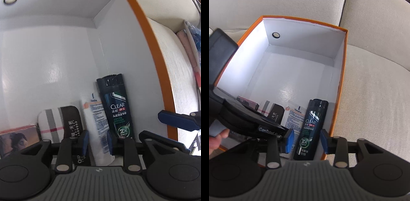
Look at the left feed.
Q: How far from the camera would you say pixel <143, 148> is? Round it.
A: 9 cm
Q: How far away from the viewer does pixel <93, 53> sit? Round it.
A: 21 cm
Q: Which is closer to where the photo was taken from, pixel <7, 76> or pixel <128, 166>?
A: pixel <128, 166>
